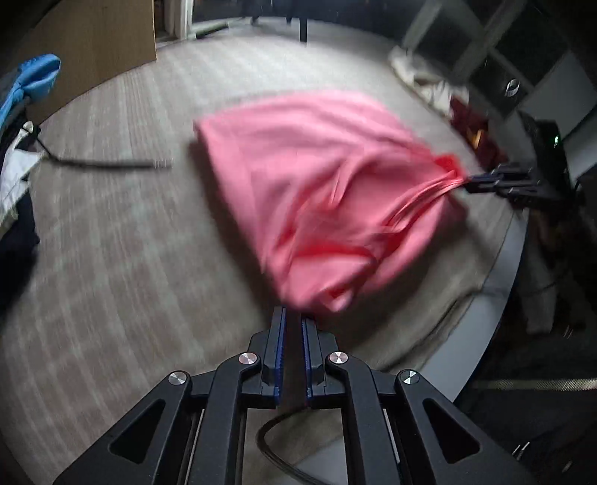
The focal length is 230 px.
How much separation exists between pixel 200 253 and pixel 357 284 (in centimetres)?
10.6

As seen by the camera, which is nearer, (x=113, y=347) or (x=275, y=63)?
(x=113, y=347)

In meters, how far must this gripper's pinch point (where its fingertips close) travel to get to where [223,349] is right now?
0.054

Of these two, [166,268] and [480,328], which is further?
[480,328]

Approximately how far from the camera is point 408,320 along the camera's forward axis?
0.575ft

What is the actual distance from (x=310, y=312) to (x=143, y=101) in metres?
0.299

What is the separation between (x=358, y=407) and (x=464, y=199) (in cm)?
32.3

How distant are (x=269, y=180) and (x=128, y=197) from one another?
119 millimetres

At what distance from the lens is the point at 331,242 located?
13.4cm

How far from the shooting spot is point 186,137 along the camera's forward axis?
0.183 meters

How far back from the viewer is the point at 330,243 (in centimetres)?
13.3

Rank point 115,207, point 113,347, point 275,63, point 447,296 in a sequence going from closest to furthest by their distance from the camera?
point 113,347
point 115,207
point 447,296
point 275,63

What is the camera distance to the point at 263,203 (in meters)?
0.151

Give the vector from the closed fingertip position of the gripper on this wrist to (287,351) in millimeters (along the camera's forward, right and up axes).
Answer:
(13, -5, -32)

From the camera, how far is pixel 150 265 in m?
0.140

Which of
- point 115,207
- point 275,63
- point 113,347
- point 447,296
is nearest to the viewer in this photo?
point 113,347

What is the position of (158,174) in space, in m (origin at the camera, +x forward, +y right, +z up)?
(0.164, -0.117, 0.066)

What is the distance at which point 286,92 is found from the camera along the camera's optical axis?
0.240 m

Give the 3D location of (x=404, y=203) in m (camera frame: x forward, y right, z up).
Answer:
(0.154, 0.080, 0.036)

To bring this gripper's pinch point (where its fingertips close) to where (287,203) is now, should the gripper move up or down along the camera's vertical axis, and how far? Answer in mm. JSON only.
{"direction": "up", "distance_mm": 66}

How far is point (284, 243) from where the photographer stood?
138mm

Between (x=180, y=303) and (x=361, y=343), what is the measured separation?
0.434 feet

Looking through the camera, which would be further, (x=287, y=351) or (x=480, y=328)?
(x=480, y=328)

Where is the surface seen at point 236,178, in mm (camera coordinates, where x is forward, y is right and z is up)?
(158, -43, 53)

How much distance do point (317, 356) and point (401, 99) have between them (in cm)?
44.0

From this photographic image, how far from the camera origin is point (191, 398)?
0.060m

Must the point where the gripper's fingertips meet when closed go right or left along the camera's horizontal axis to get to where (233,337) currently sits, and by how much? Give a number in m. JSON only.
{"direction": "left", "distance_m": 0.040}
